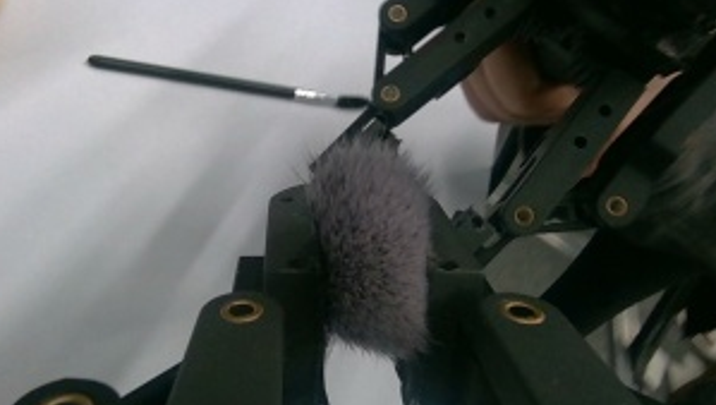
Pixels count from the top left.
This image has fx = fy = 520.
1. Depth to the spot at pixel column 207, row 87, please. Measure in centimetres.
27.7 centimetres
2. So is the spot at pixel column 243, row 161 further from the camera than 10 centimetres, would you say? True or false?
True
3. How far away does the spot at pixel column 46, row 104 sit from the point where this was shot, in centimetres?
22.1 centimetres
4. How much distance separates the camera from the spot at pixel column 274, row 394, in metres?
0.057 metres
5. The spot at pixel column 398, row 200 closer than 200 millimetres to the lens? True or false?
True
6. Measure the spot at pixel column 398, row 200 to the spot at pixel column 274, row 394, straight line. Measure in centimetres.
4.1 centimetres
